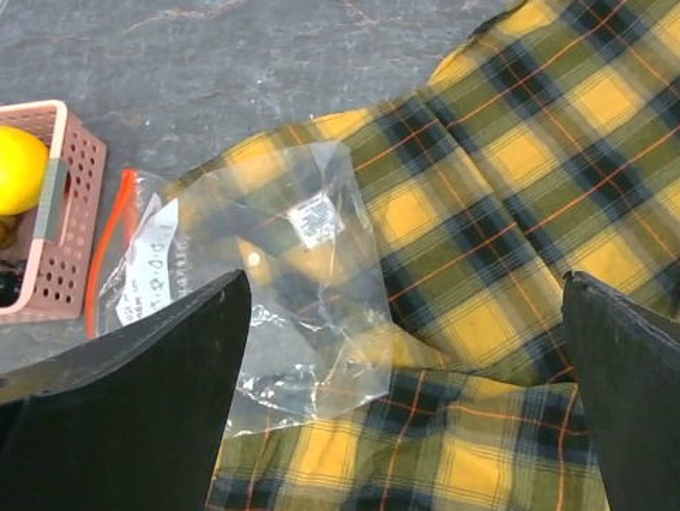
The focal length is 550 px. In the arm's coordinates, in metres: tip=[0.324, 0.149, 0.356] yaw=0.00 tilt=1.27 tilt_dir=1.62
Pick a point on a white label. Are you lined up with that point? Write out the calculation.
White label: at (315, 218)
Where the gripper would land, going straight down: (469, 382)
Gap right in the image ≈ -0.143 m
Gap up in the image ≈ 0.155 m
Image right, in the arm's axes = (cos(yaw), sin(yaw)) = (cos(0.00), sin(0.00)) = (1.000, 0.000)
Image up, in the arm's axes = (-sin(yaw), cos(yaw)) = (0.000, 1.000)
Move = gap right * image right + gap up * image up = -0.143 * (1.000, 0.000) + 0.155 * (0.000, 1.000) = (-0.143, 0.155) m
New position = tip + move = (0.324, 0.149) + (-0.143, 0.155) = (0.181, 0.304) m
Length of the move = sqrt((-0.143)^2 + 0.155^2) = 0.211 m
Lined up (within 0.02 m)? 0.211 >= 0.02, so no
